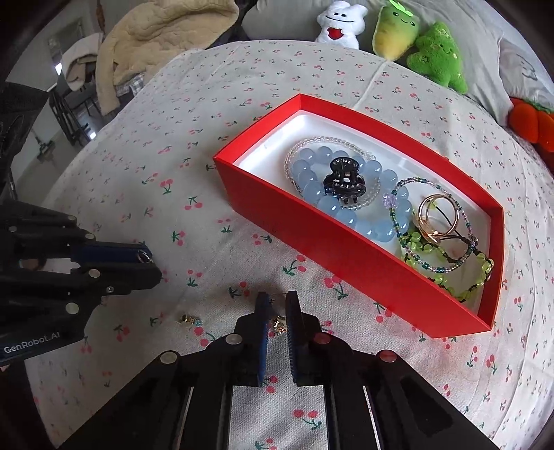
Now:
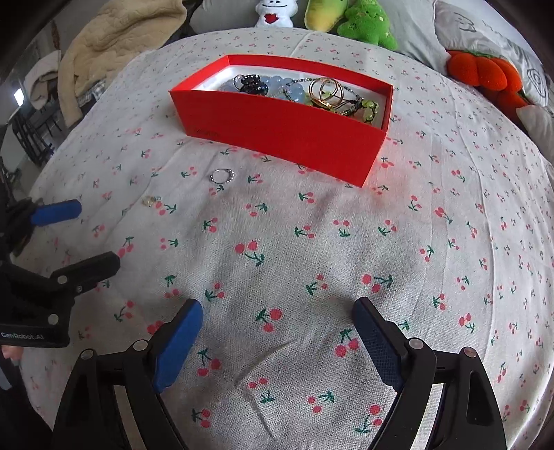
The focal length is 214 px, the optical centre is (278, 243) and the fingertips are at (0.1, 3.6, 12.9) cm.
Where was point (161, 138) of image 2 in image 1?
[199, 212]
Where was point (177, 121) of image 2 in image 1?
[221, 186]
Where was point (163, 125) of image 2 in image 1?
[201, 182]
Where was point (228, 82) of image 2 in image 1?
[302, 145]
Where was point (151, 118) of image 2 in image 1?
[186, 165]
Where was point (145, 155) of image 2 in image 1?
[178, 240]
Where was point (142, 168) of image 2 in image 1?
[175, 263]
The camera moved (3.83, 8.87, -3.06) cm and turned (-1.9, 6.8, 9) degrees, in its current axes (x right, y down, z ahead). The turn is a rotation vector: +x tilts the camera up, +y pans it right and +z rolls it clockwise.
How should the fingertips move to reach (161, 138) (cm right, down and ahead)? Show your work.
In image 1: (199, 212)
Lens distortion: too large to triangulate
Estimated depth ≈ 17.6 cm
Right of the camera ≈ -12.0 cm
Down from the camera ≈ -10.7 cm
Offset = (right, down, depth) - fingertips = (-12.0, -10.7, 17.6) - (0.1, 3.6, 12.9) = (-12.1, -14.3, 4.7) cm
Would closing now pinch that exact spot? no
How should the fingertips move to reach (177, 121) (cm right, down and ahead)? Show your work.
In image 1: (221, 186)
Lens distortion: too large to triangulate
Estimated depth ≈ 19.0 cm
Right of the camera ≈ -11.1 cm
Down from the camera ≈ -13.6 cm
Offset = (right, down, depth) - fingertips = (-11.1, -13.6, 19.0) - (0.1, 3.6, 12.9) = (-11.2, -17.2, 6.1) cm
Would closing now pinch that exact spot? no
